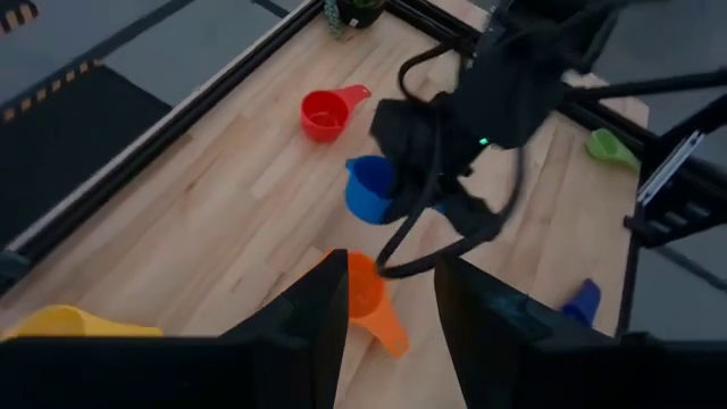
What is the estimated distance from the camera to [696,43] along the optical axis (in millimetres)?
2882

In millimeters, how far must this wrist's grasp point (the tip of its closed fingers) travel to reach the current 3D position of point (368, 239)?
434

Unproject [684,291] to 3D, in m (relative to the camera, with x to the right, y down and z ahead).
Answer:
(1.592, 0.414, 1.818)

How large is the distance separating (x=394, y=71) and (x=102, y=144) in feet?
4.15

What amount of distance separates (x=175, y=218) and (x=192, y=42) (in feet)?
5.60

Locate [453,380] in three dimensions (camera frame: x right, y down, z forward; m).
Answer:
(0.116, 0.226, 0.482)

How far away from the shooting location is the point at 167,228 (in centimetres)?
48.2

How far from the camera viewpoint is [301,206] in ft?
1.77

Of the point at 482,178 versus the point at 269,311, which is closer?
the point at 269,311

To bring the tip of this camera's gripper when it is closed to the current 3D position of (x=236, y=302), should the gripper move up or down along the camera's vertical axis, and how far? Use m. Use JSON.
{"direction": "down", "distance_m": 0.100}

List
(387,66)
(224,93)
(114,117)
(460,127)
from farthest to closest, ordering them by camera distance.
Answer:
(114,117) → (387,66) → (224,93) → (460,127)

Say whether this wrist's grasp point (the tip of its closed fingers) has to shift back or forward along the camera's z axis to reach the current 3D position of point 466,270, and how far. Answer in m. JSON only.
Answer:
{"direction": "back", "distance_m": 0.019}

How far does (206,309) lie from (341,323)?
422mm

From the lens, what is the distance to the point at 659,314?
171.8cm

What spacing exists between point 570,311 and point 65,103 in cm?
183.2

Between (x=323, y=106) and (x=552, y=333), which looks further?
(x=323, y=106)

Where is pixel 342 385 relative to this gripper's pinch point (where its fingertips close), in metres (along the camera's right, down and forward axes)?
(-0.039, 0.198, 0.339)

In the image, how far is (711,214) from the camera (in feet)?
2.52

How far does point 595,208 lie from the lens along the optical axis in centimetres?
67.8

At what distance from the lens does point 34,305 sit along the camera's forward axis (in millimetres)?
411

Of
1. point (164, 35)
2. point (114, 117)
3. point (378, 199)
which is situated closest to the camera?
point (378, 199)

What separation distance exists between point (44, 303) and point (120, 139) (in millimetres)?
1234

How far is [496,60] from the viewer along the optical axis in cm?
26.3

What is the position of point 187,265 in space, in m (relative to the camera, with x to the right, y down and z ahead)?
(-0.227, 0.072, 0.468)

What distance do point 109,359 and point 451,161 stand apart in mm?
321

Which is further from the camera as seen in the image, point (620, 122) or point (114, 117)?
point (114, 117)

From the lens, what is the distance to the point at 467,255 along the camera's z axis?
1.866ft
